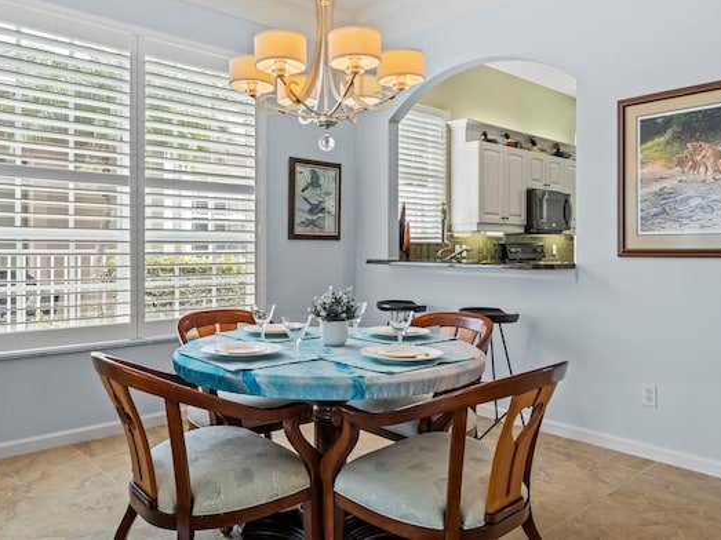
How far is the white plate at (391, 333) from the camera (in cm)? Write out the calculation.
Endpoints: (366, 333), (429, 330)
Actual span ≈ 28.5 cm
Span in pixels = √((429 - 366)² + (333 - 330)²) = 63 px
Focal length ≈ 570 px
Depth = focal length · actual span / span in pixels = 570 · 28.5 / 63 = 257.9 cm
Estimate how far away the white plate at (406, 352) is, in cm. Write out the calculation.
Endpoints: (360, 352), (442, 352)
Actual span ≈ 30.5 cm
Span in pixels = 442 - 360 = 82 px
Depth = focal length · actual span / span in pixels = 570 · 30.5 / 82 = 212.0 cm
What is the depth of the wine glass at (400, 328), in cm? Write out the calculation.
Endpoints: (401, 310), (401, 342)
Actual span ≈ 13.4 cm
Span in pixels = 342 - 310 = 32 px
Depth = focal length · actual span / span in pixels = 570 · 13.4 / 32 = 238.7 cm
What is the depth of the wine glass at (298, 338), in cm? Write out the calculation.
Endpoints: (311, 313), (295, 357)
Actual span ≈ 20.3 cm
Span in pixels = √((311 - 295)² + (357 - 313)²) = 47 px
Depth = focal length · actual span / span in pixels = 570 · 20.3 / 47 = 246.2 cm
